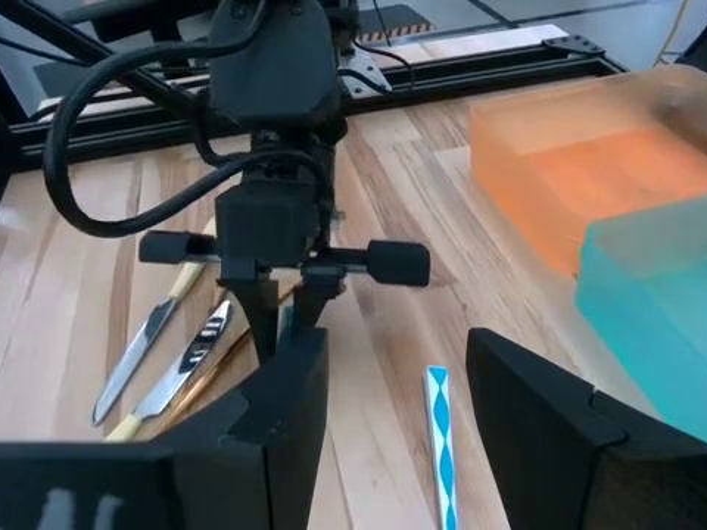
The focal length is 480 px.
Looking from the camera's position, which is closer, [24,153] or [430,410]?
[430,410]

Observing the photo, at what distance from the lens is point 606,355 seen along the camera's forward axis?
0.34 metres

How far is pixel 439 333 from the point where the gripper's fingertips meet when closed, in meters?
0.25

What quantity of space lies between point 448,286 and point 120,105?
1.559 feet

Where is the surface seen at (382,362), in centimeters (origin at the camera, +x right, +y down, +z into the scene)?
(2.0, 7.0, 33.9)

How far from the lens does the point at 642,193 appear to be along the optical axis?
45.5cm

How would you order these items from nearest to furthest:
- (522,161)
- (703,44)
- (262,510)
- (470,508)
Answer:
1. (262,510)
2. (470,508)
3. (522,161)
4. (703,44)

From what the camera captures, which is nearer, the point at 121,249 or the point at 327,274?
the point at 327,274

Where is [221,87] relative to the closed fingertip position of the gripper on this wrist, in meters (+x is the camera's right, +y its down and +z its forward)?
(-0.073, -0.102, 0.115)

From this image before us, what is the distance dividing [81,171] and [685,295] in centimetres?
59.6

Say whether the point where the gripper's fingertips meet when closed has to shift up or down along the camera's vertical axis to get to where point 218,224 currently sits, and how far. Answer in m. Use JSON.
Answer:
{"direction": "up", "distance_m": 0.040}

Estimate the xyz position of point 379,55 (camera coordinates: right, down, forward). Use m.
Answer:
(0.038, -0.306, 0.694)

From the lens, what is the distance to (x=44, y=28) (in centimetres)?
44.5

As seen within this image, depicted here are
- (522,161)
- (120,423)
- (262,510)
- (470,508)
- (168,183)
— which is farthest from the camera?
(168,183)

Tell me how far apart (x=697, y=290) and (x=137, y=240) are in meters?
0.48

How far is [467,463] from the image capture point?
287 mm

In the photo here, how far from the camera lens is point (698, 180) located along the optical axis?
46.5cm

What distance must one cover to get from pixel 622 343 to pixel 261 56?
0.960ft

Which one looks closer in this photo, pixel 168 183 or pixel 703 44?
pixel 168 183

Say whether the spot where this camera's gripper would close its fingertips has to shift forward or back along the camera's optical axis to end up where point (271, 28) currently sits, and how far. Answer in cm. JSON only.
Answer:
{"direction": "forward", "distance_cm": 11.4}

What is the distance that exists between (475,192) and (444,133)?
0.11m

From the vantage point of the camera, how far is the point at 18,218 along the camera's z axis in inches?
18.50

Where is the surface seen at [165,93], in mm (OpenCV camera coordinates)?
(-203, -186, 515)

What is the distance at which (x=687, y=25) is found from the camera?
2754 mm

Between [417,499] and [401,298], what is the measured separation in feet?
0.50

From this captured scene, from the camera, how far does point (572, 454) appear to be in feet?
0.21

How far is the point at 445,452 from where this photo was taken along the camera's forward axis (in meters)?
0.29
